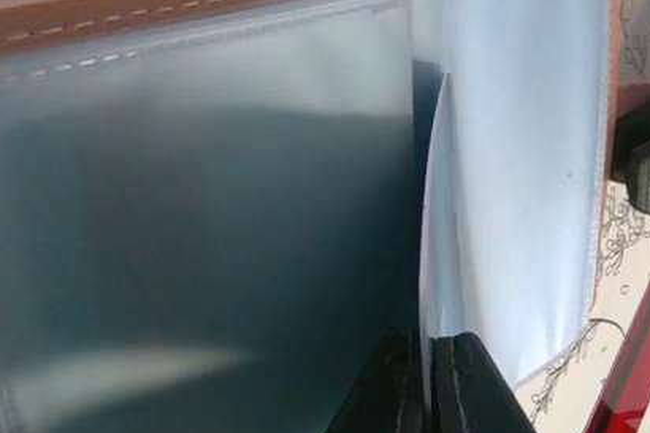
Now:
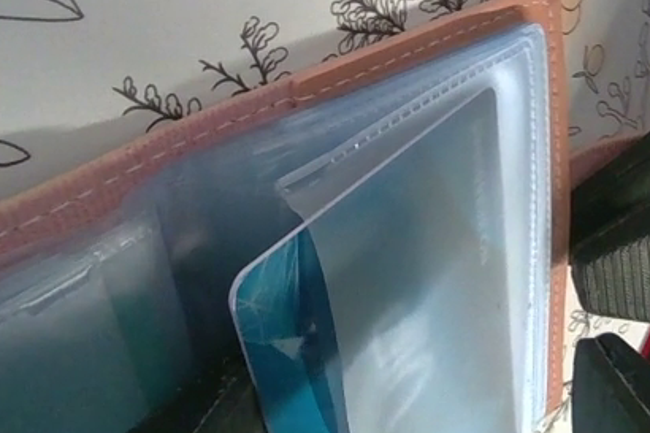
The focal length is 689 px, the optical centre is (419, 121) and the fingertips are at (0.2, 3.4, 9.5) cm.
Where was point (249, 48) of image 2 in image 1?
out of view
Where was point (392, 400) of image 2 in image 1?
[489, 216]
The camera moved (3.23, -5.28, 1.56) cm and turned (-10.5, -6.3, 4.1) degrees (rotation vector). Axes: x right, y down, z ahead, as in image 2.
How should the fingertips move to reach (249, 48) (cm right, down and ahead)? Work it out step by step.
Same point in image 1: out of view, so can't triangulate
Depth by eye ≈ 8.6 cm
Right of the camera = (x - centre x) * depth / focal length = (249 - 419) * 8.6 / 689 = -2.1 cm
Down from the camera = (y - centre y) * depth / focal length = (48 - 121) * 8.6 / 689 = -0.9 cm
Offset = (right, down, depth) - fingertips = (-2.1, -0.9, 8.6) - (0.2, 3.4, 9.5) = (-2.3, -4.3, -0.9) cm
Would the fingertips close on that exact spot? no
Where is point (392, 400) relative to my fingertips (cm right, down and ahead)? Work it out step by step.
Same point in image 1: (489, 216)
Lens distortion: small
With the camera's turn undone = (489, 216) rotated by (10.5, 6.3, -4.1) degrees = (568, 82)
Parallax in y = 82 - 400 = -318 px
Pixels from centre = 82 - 121 = -39 px
Depth = (focal length * move down - pixels from centre * move ahead) / parallax = (689 * (-5.28) - (-39) * 1.56) / (-318) = (-3637.92 - (-60.84)) / (-318) = -3577.08 / (-318) = 11.2 cm
Right of the camera = (x - centre x) * depth / focal length = (392 - 419) * 11.2 / 689 = -0.4 cm
Down from the camera = (y - centre y) * depth / focal length = (400 - 121) * 11.2 / 689 = 4.5 cm
Offset = (right, down, depth) - fingertips = (-0.4, 4.5, 11.2) - (0.2, 3.4, 9.5) = (-0.6, 1.1, 1.7) cm
Would the fingertips close on that exact spot? maybe
